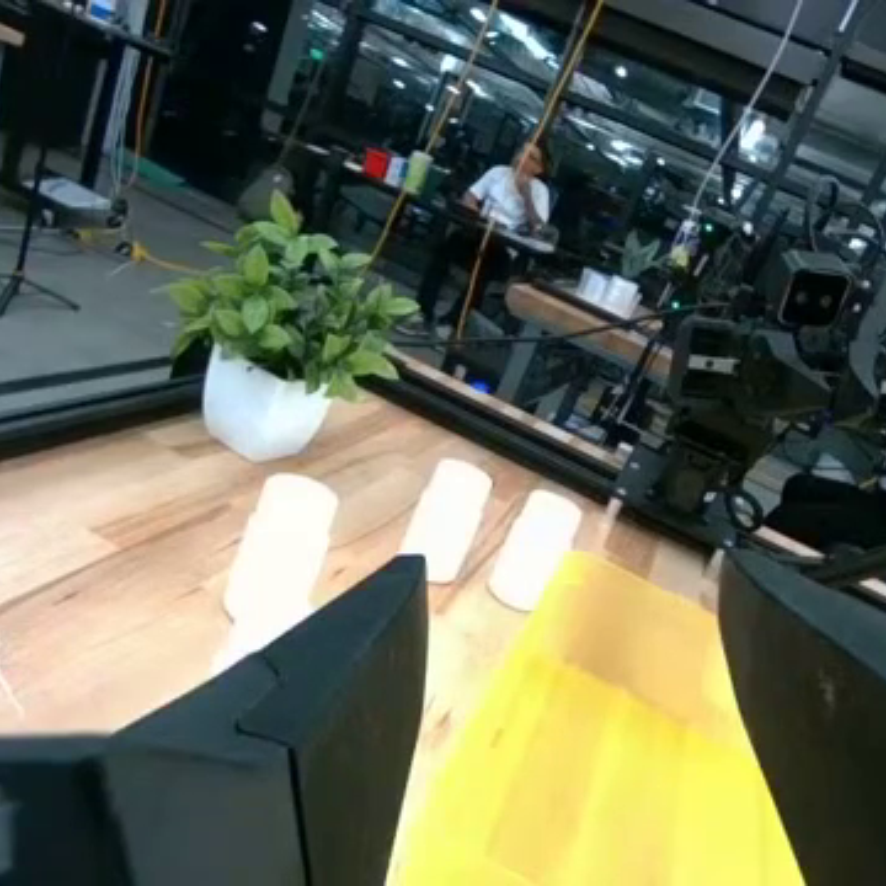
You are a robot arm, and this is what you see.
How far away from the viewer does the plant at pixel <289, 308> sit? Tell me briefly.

I'd estimate 509 mm.

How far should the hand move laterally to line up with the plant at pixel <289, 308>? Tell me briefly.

Probably 153 mm to the left.

